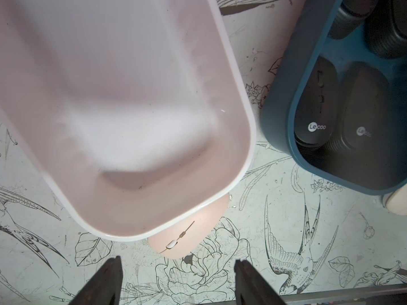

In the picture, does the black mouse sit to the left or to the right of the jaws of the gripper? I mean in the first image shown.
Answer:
right
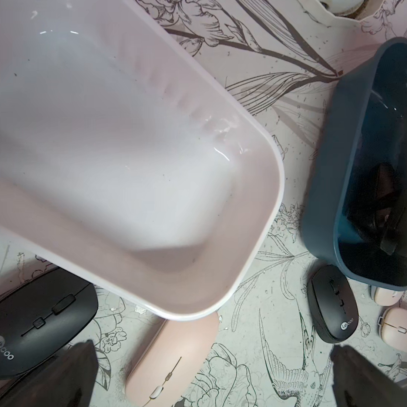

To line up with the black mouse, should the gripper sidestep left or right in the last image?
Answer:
right
